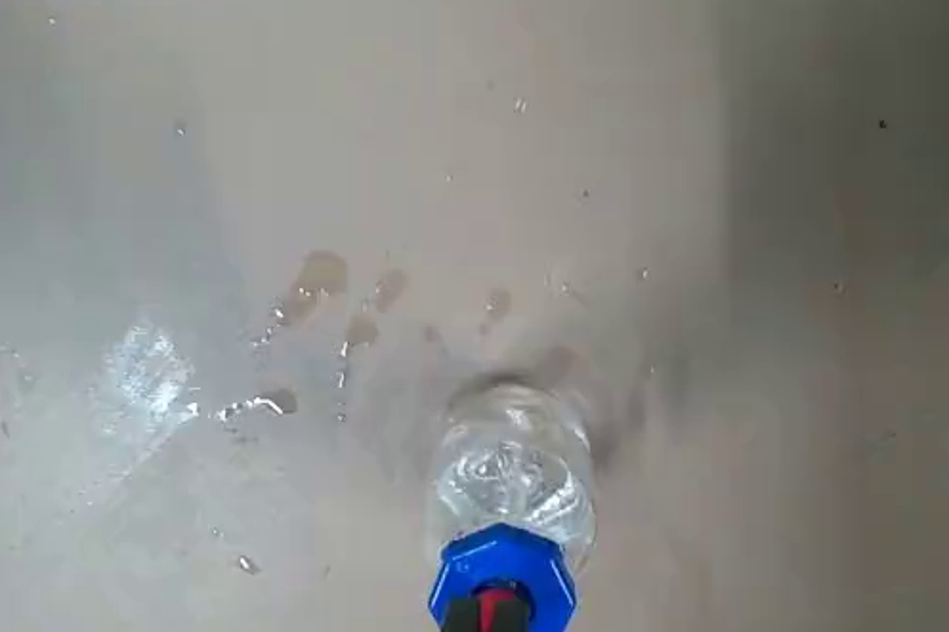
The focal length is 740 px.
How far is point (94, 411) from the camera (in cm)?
28.3
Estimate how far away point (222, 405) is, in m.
0.281
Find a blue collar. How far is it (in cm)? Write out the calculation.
Location: (503, 573)
Endpoints: (440, 564), (576, 608)
Apparent size = sqrt((576 - 440)^2 + (608 - 564)^2) = 143 px
True size: about 3.4 cm
Distance from the camera = focal length * true size / apparent size = 740 * 3.4 / 143 = 17.6 cm
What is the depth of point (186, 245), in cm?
26.5
